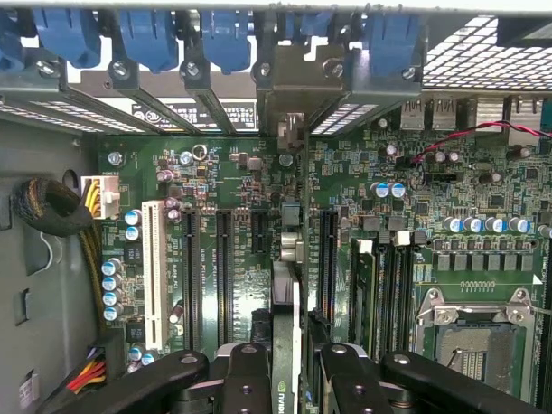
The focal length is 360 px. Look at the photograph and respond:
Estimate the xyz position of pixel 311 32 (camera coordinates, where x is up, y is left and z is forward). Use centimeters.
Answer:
(4.6, -0.9, 9.4)

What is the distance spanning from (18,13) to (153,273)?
0.14 meters

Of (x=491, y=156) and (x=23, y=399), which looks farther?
(x=491, y=156)

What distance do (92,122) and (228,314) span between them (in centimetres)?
13.0

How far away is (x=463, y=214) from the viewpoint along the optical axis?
0.713 feet

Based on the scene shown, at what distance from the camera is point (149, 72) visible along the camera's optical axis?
0.325ft

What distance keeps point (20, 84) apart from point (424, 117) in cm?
18.1

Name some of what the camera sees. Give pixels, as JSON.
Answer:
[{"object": "gpu", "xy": [284, 342]}]

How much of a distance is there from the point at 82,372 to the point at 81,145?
12.3 centimetres

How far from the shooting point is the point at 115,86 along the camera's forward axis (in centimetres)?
10.2

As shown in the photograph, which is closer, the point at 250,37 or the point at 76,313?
the point at 250,37

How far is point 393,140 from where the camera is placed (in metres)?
0.21

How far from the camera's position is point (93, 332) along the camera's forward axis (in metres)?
0.21

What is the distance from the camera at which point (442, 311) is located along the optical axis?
21.9cm

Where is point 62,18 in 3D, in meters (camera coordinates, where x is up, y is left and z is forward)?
(0.044, 0.050, 0.082)

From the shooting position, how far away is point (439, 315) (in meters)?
0.22

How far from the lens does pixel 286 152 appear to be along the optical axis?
0.686ft

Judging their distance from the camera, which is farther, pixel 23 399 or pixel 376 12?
pixel 23 399
